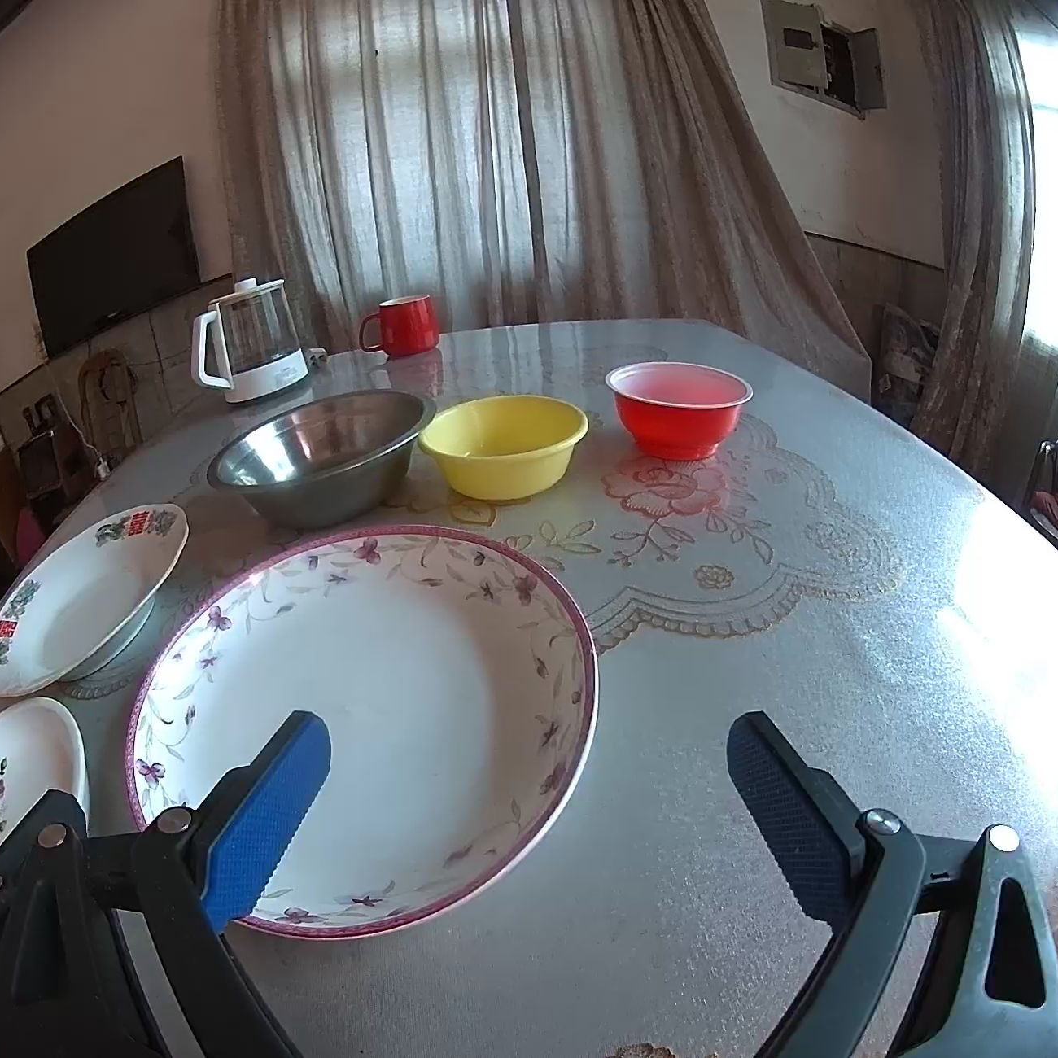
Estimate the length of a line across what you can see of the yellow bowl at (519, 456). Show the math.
Real size: about 9.3 cm
Edges: (431, 456), (579, 440)
Apparent size = sqrt((579 - 431)^2 + (456 - 440)^2) = 149 px
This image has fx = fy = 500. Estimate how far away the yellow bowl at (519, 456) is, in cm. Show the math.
Distance from the camera = focal length * real size / apparent size = 500 * 9.3 / 149 = 31.2 cm
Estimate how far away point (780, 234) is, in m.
1.407
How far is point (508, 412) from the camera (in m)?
0.376
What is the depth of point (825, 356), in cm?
157.6
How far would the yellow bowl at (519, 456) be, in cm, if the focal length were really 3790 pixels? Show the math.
Distance from the camera = focal length * real size / apparent size = 3790 * 9.3 / 149 = 236.6 cm
